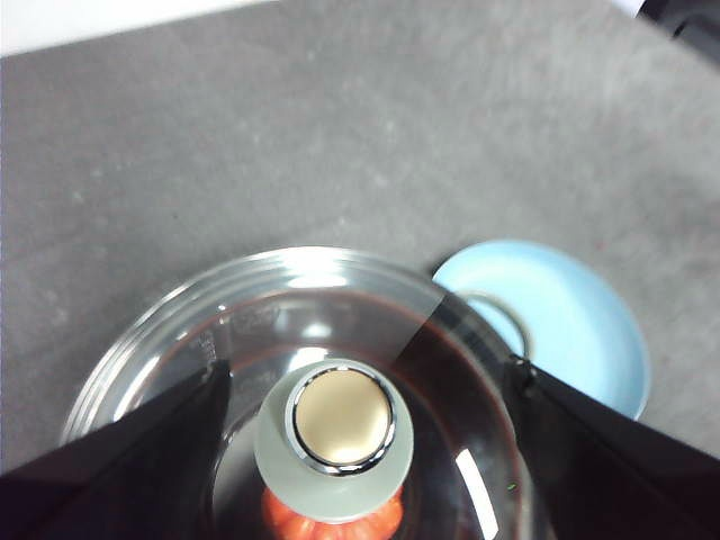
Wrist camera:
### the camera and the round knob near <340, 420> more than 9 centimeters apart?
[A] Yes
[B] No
A

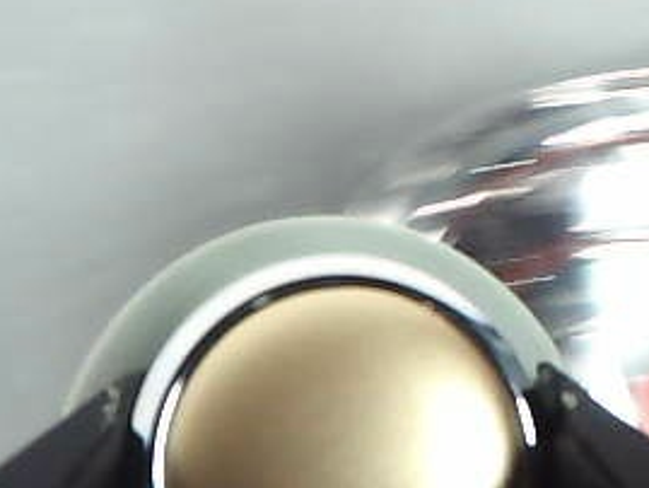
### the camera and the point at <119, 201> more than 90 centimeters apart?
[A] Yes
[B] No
B

